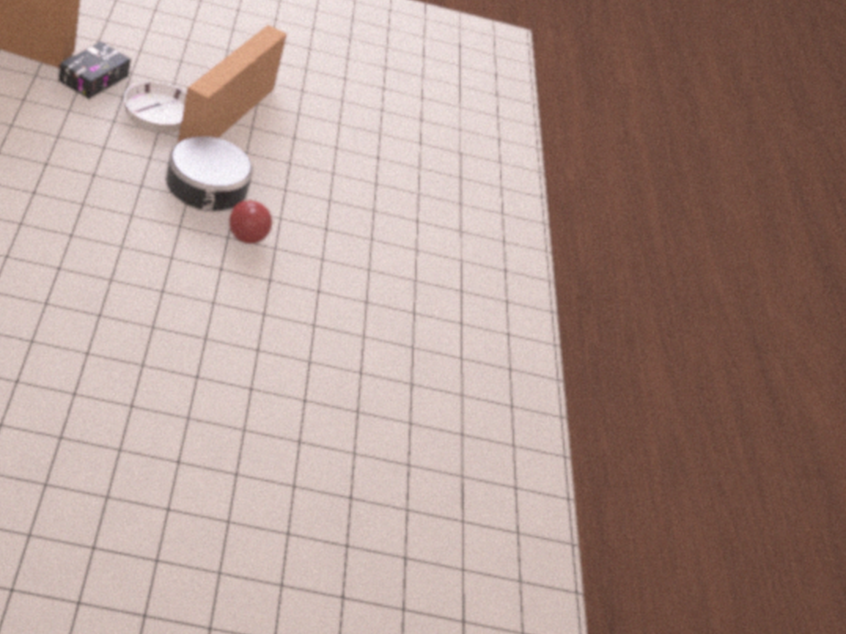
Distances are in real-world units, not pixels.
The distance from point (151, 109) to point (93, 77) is 6.9 cm.
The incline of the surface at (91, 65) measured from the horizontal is 0 degrees.
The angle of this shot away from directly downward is 49 degrees.
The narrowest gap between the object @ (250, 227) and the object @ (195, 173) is 1.9 cm.
